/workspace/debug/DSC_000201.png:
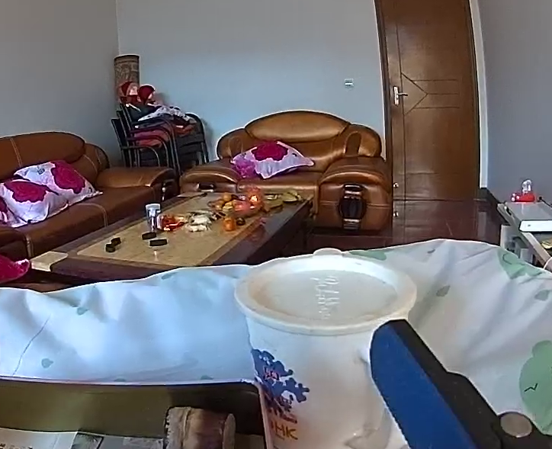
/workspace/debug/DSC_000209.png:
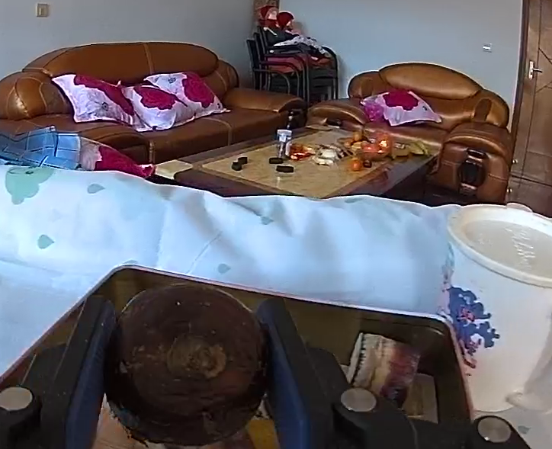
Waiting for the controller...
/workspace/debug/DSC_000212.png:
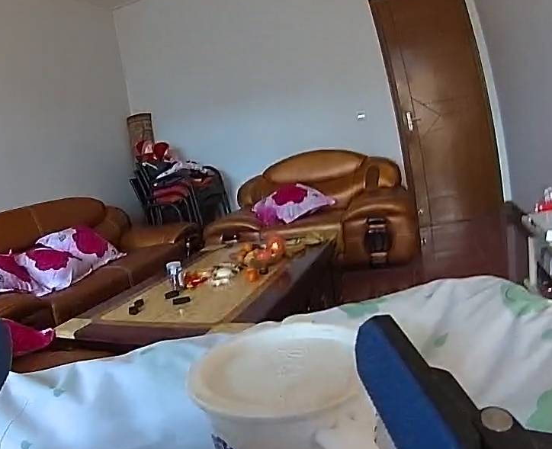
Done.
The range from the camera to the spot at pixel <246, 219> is 3490 millimetres.
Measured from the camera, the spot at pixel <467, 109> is 3908 millimetres away.
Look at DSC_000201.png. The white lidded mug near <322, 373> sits 221 millimetres from the camera.
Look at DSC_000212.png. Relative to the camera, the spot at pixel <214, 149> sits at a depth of 4474 millimetres.
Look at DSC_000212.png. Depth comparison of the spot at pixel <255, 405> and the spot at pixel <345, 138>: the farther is the spot at pixel <345, 138>.
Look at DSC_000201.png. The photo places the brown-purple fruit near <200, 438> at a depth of 218 millimetres.
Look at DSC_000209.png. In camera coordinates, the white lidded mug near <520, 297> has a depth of 209 millimetres.
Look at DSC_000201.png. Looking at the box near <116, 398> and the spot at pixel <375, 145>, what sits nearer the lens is the box near <116, 398>.
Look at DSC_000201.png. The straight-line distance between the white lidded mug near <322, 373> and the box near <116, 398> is 117 millimetres.
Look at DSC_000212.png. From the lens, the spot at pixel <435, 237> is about 3809 millimetres away.
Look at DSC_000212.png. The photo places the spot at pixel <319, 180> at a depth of 3832 millimetres.
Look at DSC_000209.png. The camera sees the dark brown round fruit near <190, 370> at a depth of 97 millimetres.
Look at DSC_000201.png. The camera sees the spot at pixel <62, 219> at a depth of 2436 millimetres.
